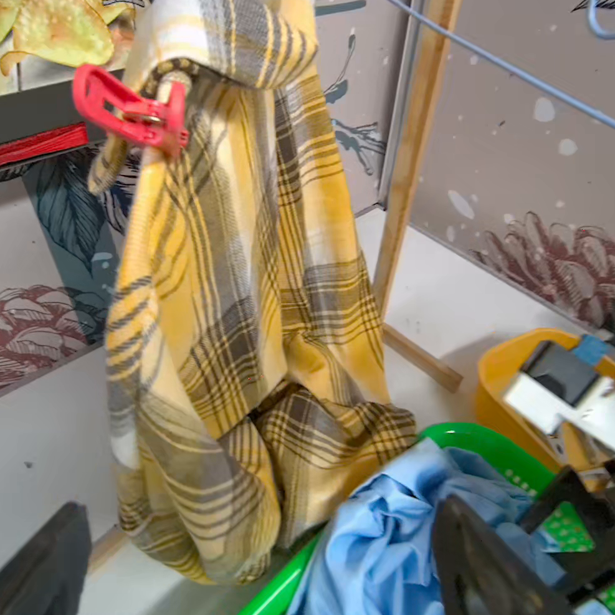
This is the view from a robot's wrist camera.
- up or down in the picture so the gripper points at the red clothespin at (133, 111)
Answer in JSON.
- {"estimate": "up"}
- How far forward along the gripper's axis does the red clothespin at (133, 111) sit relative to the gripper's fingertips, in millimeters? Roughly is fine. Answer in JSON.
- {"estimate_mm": 71}
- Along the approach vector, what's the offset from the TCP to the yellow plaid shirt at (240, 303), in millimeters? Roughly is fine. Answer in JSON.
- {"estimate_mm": 177}
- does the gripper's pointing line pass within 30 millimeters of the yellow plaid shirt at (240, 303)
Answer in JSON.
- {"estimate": false}
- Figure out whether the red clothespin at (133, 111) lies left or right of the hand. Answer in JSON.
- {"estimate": "left"}
